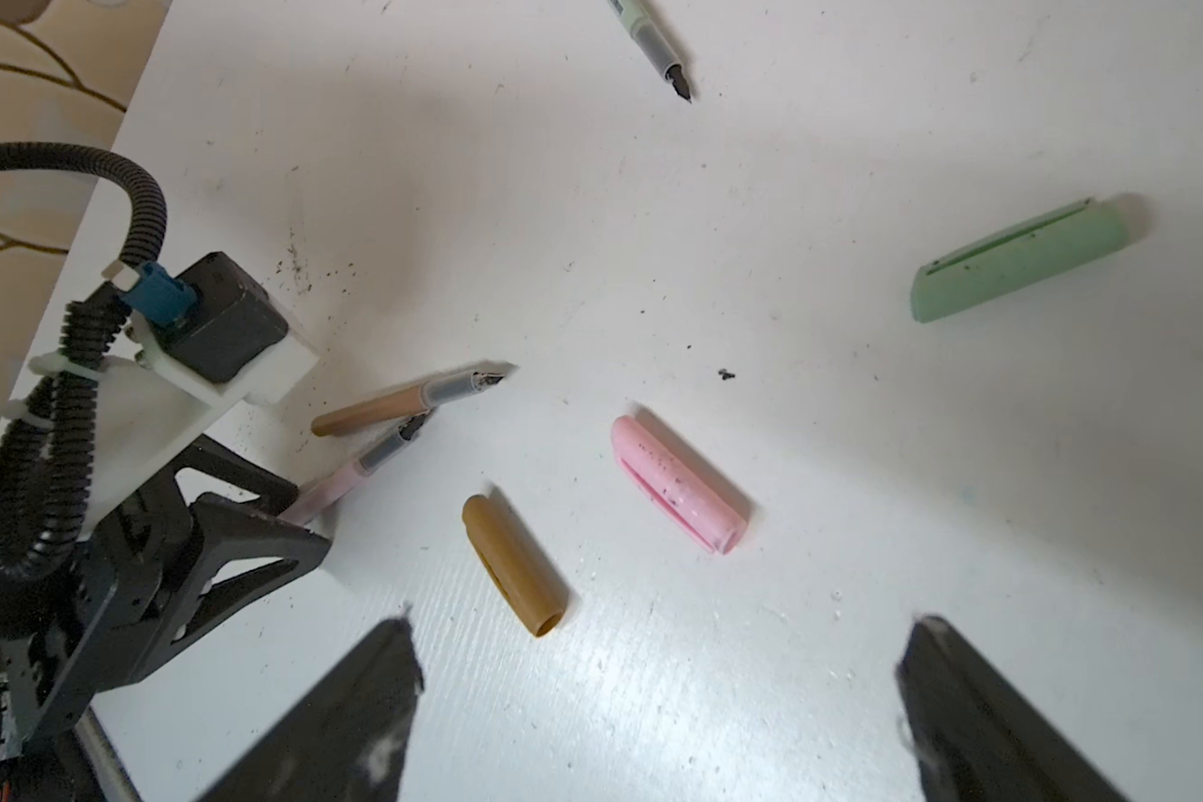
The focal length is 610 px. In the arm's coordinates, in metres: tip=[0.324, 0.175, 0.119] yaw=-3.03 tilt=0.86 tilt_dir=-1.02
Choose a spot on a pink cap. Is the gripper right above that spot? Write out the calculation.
Pink cap: pixel (675, 483)
Going straight down, the gripper lands at: (814, 582)
Error right in the picture: about -0.043 m
Error up in the picture: about 0.029 m
Picture right, in the arm's axes = (cos(yaw), sin(yaw)) = (cos(-3.03), sin(-3.03)) = (-0.994, -0.111)
Picture up, in the arm's axes = (-sin(yaw), cos(yaw)) = (0.111, -0.994)
Move = error right * picture right + error up * picture up = -0.043 * (-0.994, -0.111) + 0.029 * (0.111, -0.994) = (0.046, -0.024) m
New position = tip + move = (0.324, 0.175) + (0.046, -0.024) = (0.370, 0.151) m
Distance to move = sqrt(0.046^2 + (-0.024)^2) = 0.052 m
Lined up (within 0.02 m)? 0.052 >= 0.02, so no
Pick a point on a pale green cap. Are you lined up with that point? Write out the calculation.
Pale green cap: pixel (1020, 261)
Going straight down, the gripper lands at: (814, 582)
Error right in the picture: about 0.068 m
Error up in the picture: about 0.086 m
Picture right, in the arm's axes = (cos(yaw), sin(yaw)) = (cos(-3.03), sin(-3.03)) = (-0.994, -0.111)
Picture up, in the arm's axes = (-sin(yaw), cos(yaw)) = (0.111, -0.994)
Move = error right * picture right + error up * picture up = 0.068 * (-0.994, -0.111) + 0.086 * (0.111, -0.994) = (-0.058, -0.093) m
New position = tip + move = (0.324, 0.175) + (-0.058, -0.093) = (0.266, 0.082) m
Distance to move = sqrt((-0.058)^2 + (-0.093)^2) = 0.110 m
Lined up (within 0.02 m)? 0.110 >= 0.02, so no
